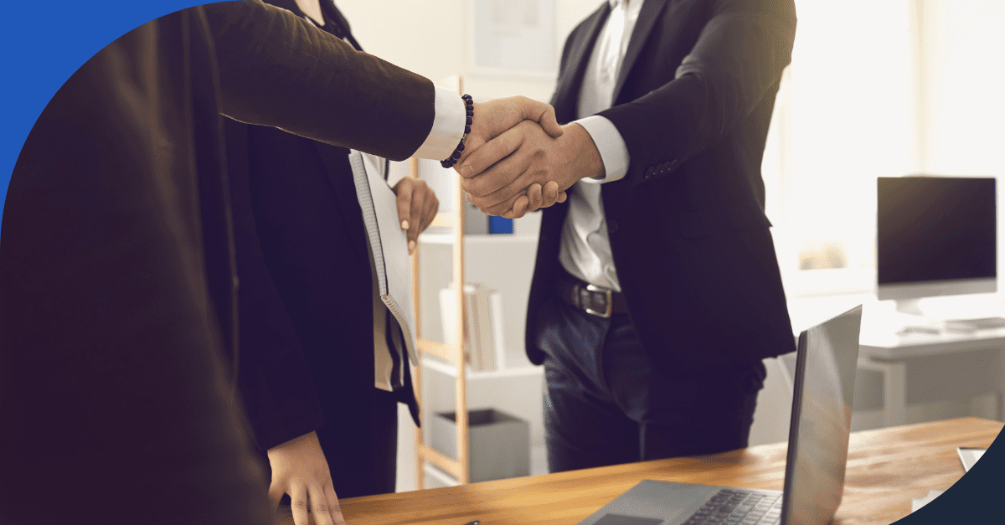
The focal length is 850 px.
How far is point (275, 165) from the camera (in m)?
1.128
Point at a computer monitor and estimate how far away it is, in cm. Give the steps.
Pixel: (935, 238)
Edge pixels: (898, 309), (971, 177)
Size in the image = sqrt((971 - 898)**2 + (309 - 177)**2) = 151 px
Real size ~ 46.6 cm
Distance from the camera = focal length * real size / size in the image = 850 * 46.6 / 151 = 262.3 cm
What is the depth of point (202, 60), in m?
0.819
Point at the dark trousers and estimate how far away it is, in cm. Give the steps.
Pixel: (632, 398)
Edge pixels: (546, 375), (749, 425)
Size in the image = sqrt((749 - 546)**2 + (425 - 375)**2) = 209 px
Real size ~ 35.1 cm
Distance from the camera = focal length * real size / size in the image = 850 * 35.1 / 209 = 142.8 cm
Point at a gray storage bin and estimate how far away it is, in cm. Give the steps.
Pixel: (487, 443)
Edge pixels: (431, 425), (529, 456)
Size in the image = sqrt((529 - 431)**2 + (456 - 425)**2) = 103 px
Real size ~ 31.1 cm
Distance from the camera = focal length * real size / size in the image = 850 * 31.1 / 103 = 256.7 cm
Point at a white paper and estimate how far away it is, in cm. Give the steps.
Pixel: (385, 243)
Edge pixels: (363, 154), (417, 363)
Size in the image = sqrt((417 - 363)**2 + (363 - 154)**2) = 216 px
Real size ~ 31.1 cm
Distance from the camera = focal length * real size / size in the image = 850 * 31.1 / 216 = 122.4 cm
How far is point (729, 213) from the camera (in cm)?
132.9
